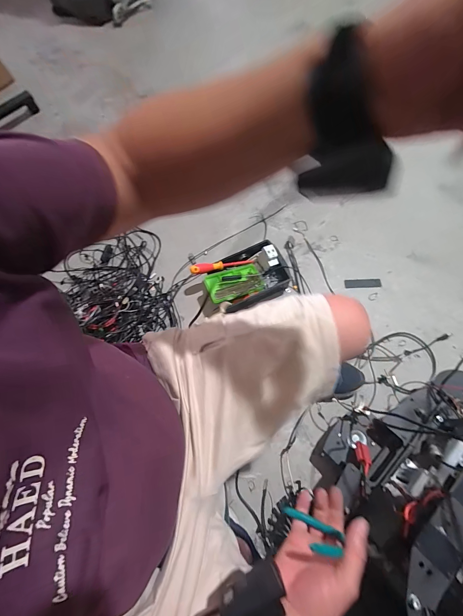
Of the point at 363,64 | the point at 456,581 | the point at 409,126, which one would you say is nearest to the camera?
the point at 363,64

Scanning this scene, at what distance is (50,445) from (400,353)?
0.921 m

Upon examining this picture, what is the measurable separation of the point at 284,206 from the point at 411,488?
37.49 inches

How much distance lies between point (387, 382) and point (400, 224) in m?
0.596

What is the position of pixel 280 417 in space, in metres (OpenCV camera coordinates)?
(0.074, 0.164, 0.424)

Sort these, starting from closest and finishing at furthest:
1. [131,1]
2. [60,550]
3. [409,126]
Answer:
1. [409,126]
2. [60,550]
3. [131,1]

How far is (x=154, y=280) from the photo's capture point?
3.355ft

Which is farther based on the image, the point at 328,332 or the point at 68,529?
the point at 328,332

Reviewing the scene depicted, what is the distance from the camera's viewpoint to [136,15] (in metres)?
1.725

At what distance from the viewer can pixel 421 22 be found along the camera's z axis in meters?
0.153

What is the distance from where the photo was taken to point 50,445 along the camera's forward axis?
0.228 metres

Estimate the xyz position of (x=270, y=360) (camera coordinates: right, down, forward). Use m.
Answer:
(0.056, 0.074, 0.397)

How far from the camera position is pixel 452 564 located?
1.217 ft

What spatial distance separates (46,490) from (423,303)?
1060 millimetres

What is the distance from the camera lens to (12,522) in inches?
7.91

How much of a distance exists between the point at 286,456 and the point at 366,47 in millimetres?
844

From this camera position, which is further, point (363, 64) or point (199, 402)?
point (199, 402)

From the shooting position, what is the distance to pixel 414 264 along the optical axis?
983 mm

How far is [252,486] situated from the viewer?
0.779 m

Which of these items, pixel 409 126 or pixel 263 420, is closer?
pixel 409 126

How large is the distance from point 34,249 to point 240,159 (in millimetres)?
186

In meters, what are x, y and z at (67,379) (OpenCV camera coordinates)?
(-0.131, 0.058, 0.236)

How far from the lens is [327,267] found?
1006 mm
